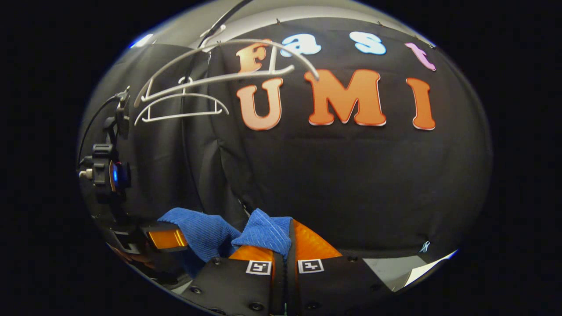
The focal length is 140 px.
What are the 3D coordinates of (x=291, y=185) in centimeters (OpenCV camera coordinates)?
(5.2, 15.3, 77.0)

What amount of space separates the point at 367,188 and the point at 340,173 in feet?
0.55

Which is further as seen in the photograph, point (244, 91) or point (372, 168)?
point (244, 91)

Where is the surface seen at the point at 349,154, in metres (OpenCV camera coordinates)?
(0.297, -0.033, 0.576)

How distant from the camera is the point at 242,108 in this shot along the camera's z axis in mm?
736

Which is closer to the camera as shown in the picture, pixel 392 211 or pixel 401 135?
pixel 401 135

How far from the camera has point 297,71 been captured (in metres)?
0.55

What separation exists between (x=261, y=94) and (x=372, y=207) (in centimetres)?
91.4

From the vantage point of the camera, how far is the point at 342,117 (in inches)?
21.00

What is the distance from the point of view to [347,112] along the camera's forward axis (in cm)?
51.7

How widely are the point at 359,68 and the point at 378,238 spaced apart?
1.15 meters

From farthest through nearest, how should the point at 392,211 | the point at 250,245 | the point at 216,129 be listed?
the point at 216,129 > the point at 392,211 > the point at 250,245

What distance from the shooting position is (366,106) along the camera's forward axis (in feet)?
1.56

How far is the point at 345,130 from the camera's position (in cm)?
54.7

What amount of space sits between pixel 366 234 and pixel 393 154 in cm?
61.8

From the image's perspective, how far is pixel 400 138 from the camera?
443 millimetres

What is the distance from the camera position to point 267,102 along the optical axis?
66.5 centimetres

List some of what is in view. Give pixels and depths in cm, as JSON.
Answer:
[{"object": "blue garment", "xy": [265, 231], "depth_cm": 10.6}]
